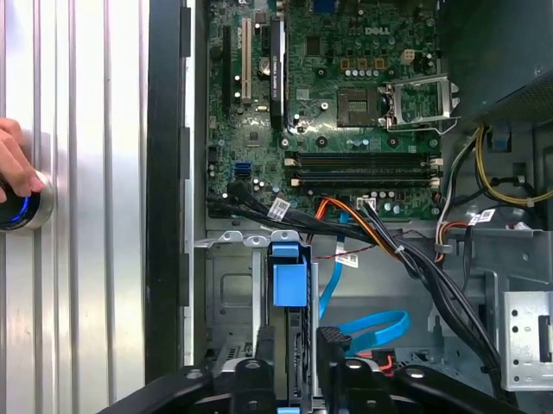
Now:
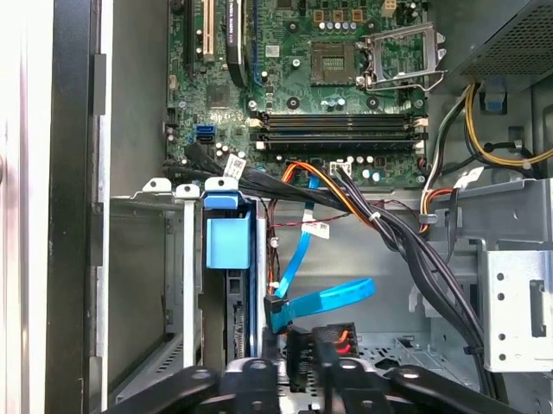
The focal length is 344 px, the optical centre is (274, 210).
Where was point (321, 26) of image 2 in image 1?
[347, 73]
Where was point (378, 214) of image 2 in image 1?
[402, 247]
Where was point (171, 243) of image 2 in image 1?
[210, 268]
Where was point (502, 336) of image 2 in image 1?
[516, 362]
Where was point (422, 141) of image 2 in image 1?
[437, 179]
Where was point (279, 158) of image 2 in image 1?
[310, 192]
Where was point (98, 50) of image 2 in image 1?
[182, 123]
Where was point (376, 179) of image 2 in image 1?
[396, 212]
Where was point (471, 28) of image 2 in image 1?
[483, 85]
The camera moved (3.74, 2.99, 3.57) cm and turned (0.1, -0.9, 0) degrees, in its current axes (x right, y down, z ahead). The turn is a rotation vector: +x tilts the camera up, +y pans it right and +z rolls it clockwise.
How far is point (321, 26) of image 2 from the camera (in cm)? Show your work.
Same point in image 1: (347, 73)
Lens distortion: small
With the camera's turn undone = (347, 73) rotated by (-0.1, 0.9, 0) degrees = (353, 73)
Shift in y = 73 - 26 = 47 px
Pixels from centre = 73 - 210 = -137 px
Depth = (focal length · move down - pixels from centre · move ahead) / shift = (344 · 2.99 - (-137) · 3.57) / 47 = (1028.56 - (-489.09)) / 47 = 1517.65 / 47 = 32.3 cm
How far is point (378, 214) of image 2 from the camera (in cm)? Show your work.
Same point in image 1: (402, 247)
Lens distortion: small
With the camera's turn undone = (402, 247) rotated by (-0.1, 0.9, 0) degrees = (408, 248)
Shift in y = 248 - 214 = 34 px
Pixels from centre = 248 - 210 = 38 px
Depth = (focal length · move down - pixels from centre · move ahead) / shift = (344 · 2.99 - 38 · 3.57) / 34 = (1028.56 - 135.66) / 34 = 892.9 / 34 = 26.3 cm
